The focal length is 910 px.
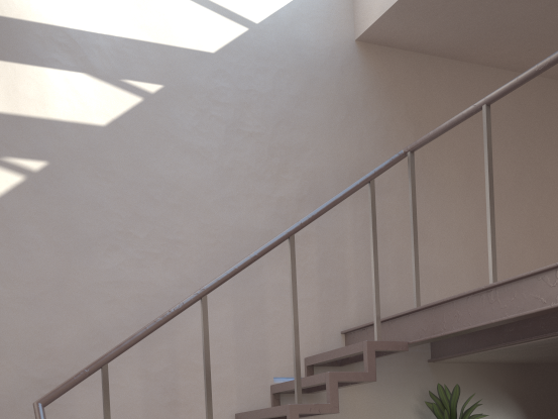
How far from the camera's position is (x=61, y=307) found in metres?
5.69

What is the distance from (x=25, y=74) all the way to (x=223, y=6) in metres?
1.39

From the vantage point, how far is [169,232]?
6.07 metres

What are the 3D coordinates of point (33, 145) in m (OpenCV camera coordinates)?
(-1.43, -0.33, 5.89)

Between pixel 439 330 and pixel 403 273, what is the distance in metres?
1.45

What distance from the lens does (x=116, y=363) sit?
18.8 ft

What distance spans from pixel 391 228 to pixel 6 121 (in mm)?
2566

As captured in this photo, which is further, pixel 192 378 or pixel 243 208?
pixel 243 208

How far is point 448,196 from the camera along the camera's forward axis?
274 inches

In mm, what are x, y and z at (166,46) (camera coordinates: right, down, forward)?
(-683, -962, 6388)

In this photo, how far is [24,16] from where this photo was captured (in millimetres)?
6087

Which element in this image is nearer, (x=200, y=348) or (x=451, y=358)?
(x=200, y=348)

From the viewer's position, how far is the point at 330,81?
6797mm

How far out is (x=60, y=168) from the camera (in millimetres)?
5919

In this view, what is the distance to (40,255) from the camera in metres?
5.73

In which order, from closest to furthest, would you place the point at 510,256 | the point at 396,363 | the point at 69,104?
the point at 69,104
the point at 396,363
the point at 510,256

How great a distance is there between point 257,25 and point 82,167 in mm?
1576

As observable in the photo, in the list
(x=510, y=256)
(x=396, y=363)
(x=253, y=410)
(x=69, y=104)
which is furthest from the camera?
(x=510, y=256)

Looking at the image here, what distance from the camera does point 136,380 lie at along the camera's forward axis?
18.8 feet

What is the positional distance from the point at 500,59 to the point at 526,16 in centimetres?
65

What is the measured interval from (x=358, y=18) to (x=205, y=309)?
2756mm

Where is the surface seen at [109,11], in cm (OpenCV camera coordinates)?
(-101, -113, 630)

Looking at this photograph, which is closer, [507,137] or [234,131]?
[234,131]
